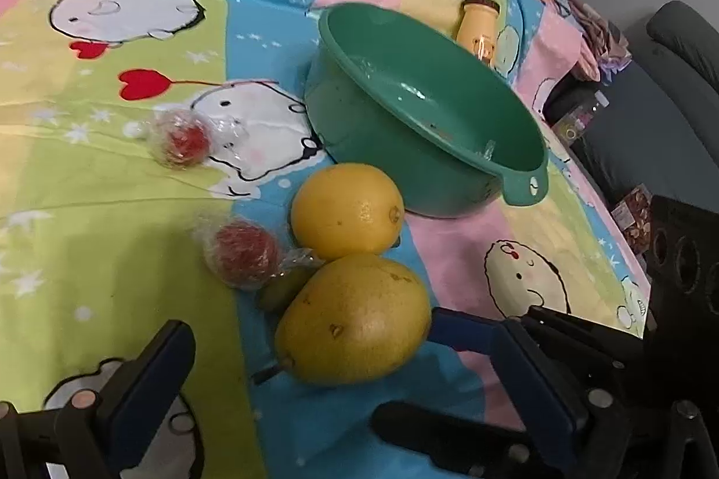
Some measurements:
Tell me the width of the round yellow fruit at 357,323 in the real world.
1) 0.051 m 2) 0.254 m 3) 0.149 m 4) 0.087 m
1) 0.051 m
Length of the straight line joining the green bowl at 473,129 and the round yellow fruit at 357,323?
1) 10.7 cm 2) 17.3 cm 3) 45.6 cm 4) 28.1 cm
4) 28.1 cm
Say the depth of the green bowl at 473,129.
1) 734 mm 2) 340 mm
2) 340 mm
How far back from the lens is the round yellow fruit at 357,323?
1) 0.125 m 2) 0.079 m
1) 0.125 m
